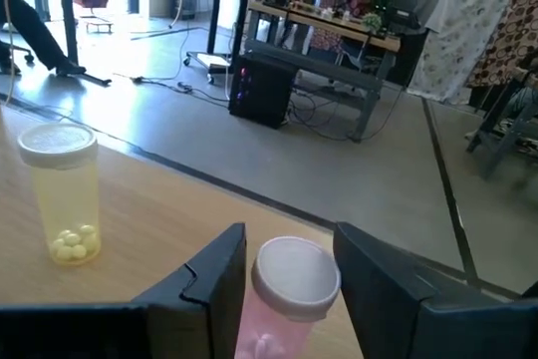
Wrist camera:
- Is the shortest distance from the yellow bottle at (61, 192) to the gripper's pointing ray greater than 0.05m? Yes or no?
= yes
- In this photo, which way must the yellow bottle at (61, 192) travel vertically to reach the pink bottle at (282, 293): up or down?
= down
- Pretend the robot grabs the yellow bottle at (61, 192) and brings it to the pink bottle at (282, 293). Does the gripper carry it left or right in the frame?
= right
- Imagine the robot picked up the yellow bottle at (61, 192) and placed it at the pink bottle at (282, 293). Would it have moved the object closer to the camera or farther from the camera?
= closer
